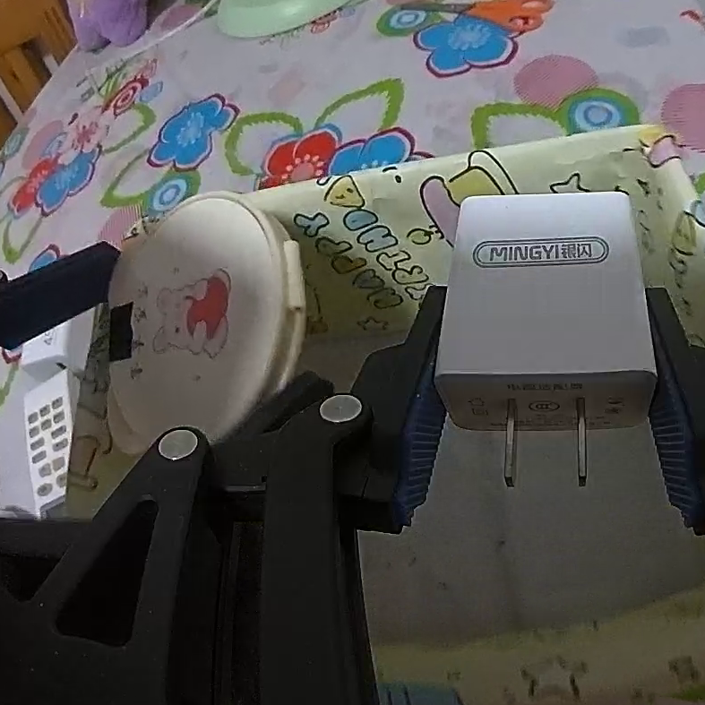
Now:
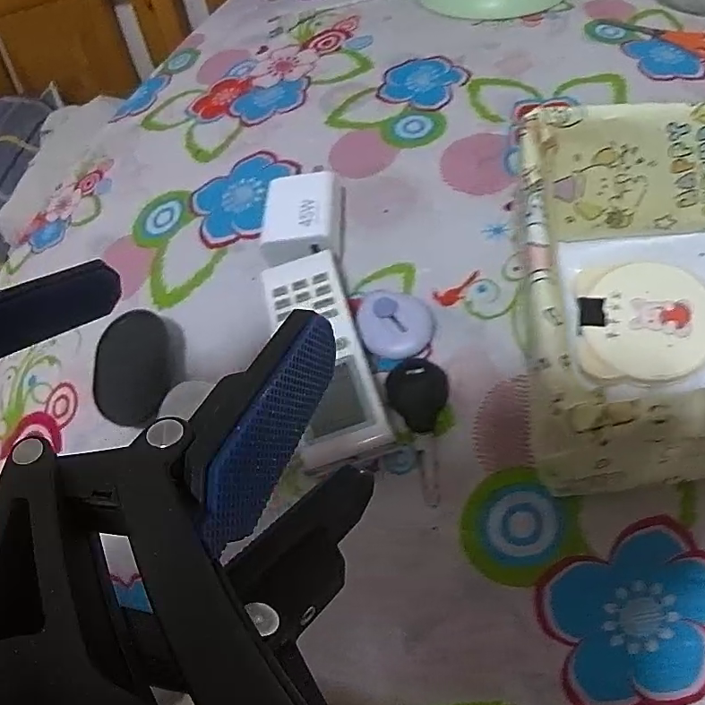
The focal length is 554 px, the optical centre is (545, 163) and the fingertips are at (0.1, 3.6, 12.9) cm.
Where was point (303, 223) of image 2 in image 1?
[48, 342]
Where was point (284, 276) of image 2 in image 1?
[36, 400]
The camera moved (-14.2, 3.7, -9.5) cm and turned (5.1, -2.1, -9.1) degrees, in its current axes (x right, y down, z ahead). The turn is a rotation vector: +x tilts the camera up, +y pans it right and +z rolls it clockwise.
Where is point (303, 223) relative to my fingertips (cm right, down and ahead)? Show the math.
Match in image 1: (48, 342)
Lens distortion: too large to triangulate
Depth by eye ≈ 29.7 cm
Right of the camera ≈ -14.0 cm
Down from the camera ≈ 3.5 cm
Offset = (right, down, depth) - fingertips = (-14.0, 3.5, 29.7) - (0.1, 3.6, 12.9) = (-14.1, -0.1, 16.8) cm
Would closing now pinch that exact spot? no
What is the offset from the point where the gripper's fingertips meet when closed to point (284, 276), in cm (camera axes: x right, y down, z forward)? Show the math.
Match in image 1: (36, 400)
Lens distortion: too large to triangulate
Depth by eye ≈ 27.5 cm
Right of the camera ≈ -14.3 cm
Down from the camera ≈ 6.2 cm
Offset = (right, down, depth) - fingertips = (-14.3, 6.2, 27.5) - (0.1, 3.6, 12.9) = (-14.4, 2.6, 14.6) cm
Would closing now pinch that exact spot? no
